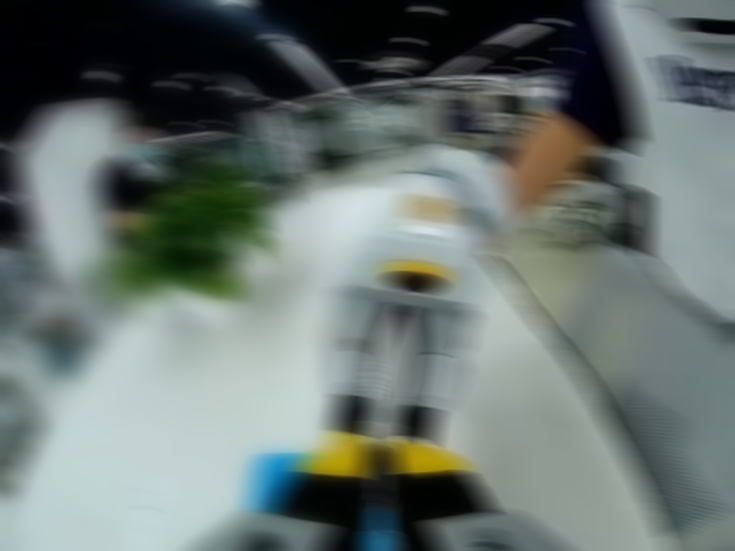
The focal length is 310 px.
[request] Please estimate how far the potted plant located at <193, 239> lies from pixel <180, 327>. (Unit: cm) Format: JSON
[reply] {"estimate_cm": 29.5}
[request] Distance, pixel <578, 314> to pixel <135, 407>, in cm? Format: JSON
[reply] {"estimate_cm": 76.9}
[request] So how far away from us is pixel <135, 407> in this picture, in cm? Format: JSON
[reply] {"estimate_cm": 41.2}
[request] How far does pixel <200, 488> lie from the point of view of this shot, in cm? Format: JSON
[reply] {"estimate_cm": 26.8}
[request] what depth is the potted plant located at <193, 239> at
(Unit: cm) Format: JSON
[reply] {"estimate_cm": 46.7}
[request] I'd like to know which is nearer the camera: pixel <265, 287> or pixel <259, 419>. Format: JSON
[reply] {"estimate": "pixel <259, 419>"}
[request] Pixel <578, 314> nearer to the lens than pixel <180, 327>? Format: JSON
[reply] {"estimate": true}
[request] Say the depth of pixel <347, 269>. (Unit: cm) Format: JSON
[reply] {"estimate_cm": 15.2}
